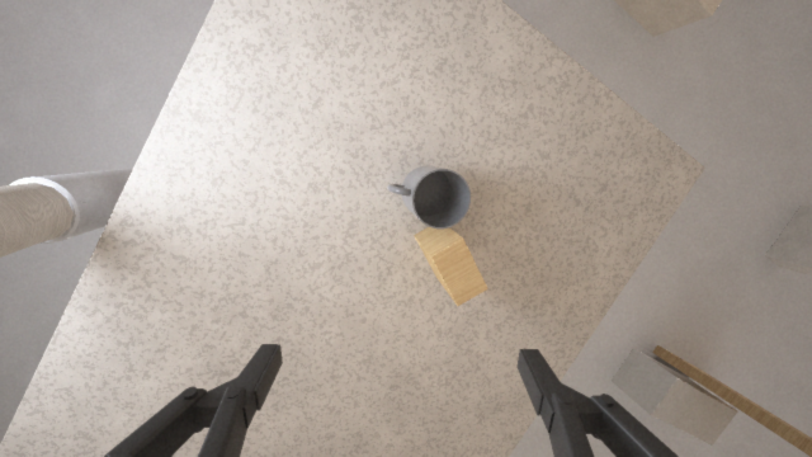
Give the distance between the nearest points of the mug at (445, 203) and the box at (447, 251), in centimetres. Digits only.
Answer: 1.3
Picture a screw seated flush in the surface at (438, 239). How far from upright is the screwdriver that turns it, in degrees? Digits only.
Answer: 90
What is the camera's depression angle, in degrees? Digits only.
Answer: 74
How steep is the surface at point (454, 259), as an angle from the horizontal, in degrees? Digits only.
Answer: 0
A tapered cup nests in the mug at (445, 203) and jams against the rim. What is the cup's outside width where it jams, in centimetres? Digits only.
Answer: 7.9
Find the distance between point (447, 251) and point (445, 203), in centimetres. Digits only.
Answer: 12.6
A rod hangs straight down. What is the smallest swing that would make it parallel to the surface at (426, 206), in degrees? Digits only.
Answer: 90
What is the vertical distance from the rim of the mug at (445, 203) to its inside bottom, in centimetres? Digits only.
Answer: 8.6
